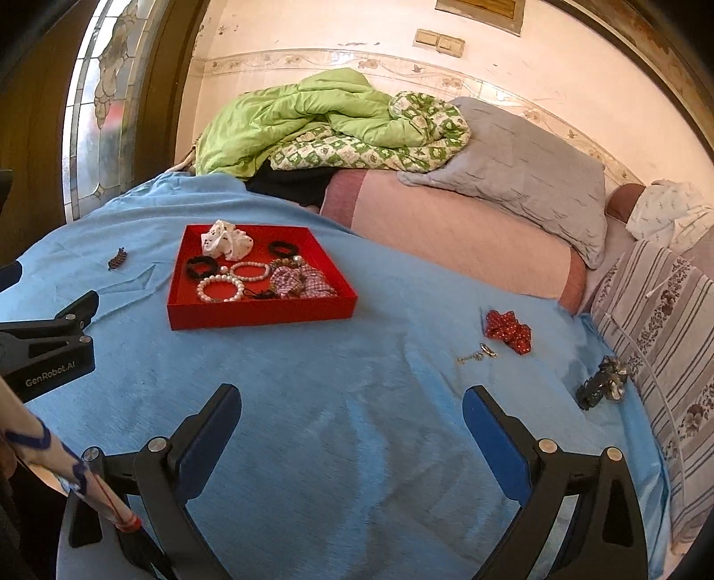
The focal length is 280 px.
Tell me how far it is between point (x=514, y=264) and point (x=545, y=130).
(A) 354 mm
(B) 560 mm
Answer: (B) 560 mm
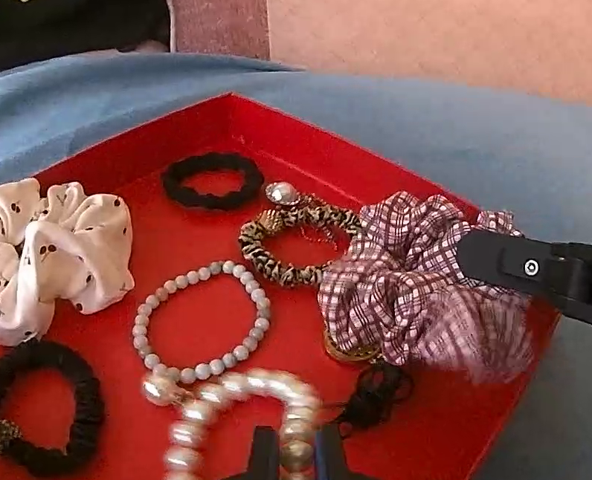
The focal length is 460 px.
Tell me how far it is between point (x=275, y=46) and point (x=245, y=371).
(A) 1667 mm
(B) 810 mm
(C) 394 mm
Answer: (C) 394 mm
